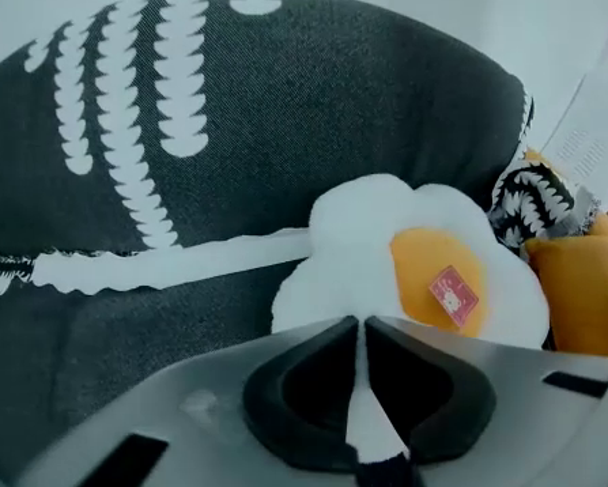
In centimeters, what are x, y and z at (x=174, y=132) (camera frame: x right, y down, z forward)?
(-12.3, -9.5, 16.5)

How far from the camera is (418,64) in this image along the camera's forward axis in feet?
0.493

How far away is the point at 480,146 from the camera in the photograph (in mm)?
213

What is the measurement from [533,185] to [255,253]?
45.2 cm

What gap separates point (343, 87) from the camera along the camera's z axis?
16.2 centimetres

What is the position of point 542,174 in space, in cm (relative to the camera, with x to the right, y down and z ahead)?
(37.7, -10.3, 17.8)

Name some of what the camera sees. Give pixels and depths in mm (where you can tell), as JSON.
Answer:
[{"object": "blanket", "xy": [256, 116], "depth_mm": 169}, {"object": "egg pillow", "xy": [365, 245]}, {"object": "orange pillow", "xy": [592, 294]}]

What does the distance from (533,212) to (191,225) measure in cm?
52.3

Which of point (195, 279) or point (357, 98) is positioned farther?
point (195, 279)

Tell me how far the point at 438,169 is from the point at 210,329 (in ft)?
1.115

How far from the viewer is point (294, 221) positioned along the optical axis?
0.852ft

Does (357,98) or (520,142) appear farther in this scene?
(520,142)

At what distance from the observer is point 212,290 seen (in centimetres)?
22.8

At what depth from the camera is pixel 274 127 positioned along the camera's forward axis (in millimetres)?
178

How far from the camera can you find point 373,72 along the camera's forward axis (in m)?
0.154

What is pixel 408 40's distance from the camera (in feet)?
0.446

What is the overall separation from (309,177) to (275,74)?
108 mm
